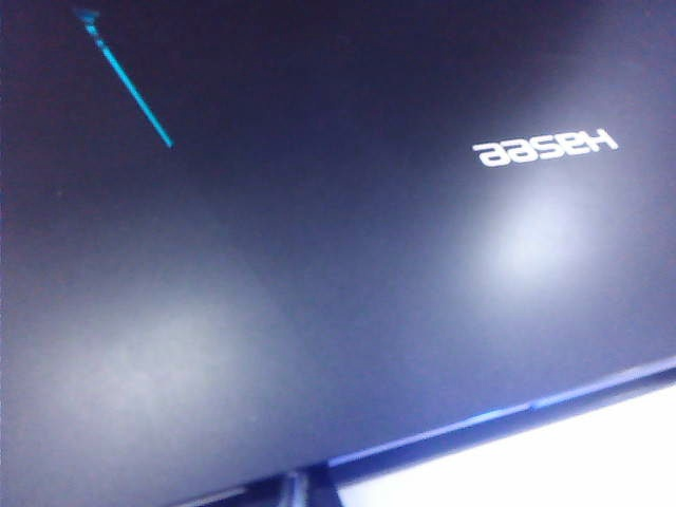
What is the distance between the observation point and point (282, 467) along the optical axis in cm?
8.3
